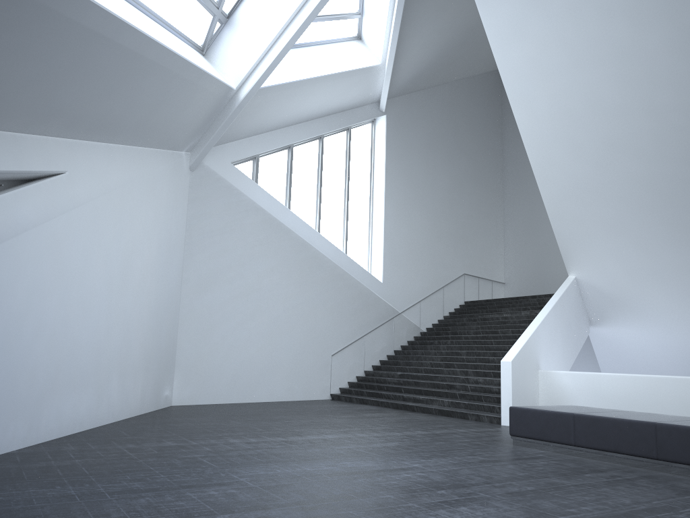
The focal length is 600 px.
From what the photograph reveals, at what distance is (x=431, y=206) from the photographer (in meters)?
22.4

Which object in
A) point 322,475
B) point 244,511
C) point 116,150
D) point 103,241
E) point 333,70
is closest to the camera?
point 244,511

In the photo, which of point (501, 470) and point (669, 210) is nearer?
point (501, 470)

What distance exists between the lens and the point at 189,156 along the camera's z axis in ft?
47.2

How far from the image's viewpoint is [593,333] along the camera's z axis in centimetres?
1857

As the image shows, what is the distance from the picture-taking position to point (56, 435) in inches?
319

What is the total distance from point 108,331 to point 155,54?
443cm

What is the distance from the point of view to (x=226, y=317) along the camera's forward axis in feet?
49.2

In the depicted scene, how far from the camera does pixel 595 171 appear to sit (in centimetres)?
1332

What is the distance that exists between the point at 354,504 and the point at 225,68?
10.5 m

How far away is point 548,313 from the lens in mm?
14378

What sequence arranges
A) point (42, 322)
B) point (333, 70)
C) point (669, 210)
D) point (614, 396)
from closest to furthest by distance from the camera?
point (42, 322) < point (614, 396) < point (669, 210) < point (333, 70)

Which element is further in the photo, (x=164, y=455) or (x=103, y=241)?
(x=103, y=241)

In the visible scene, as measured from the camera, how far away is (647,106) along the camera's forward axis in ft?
36.5

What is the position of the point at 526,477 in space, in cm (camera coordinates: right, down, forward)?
(196, 236, 645)

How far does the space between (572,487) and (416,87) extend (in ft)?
58.8

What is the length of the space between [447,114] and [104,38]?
1829cm

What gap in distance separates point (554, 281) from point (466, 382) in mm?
10720

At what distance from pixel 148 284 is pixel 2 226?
5081mm

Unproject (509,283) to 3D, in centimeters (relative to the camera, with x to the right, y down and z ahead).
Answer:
(713, 107, 2597)

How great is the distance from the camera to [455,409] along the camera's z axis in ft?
43.5

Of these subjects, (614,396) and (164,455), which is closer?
(164,455)

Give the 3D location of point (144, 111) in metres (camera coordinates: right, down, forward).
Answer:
(-3.38, -2.48, 10.08)
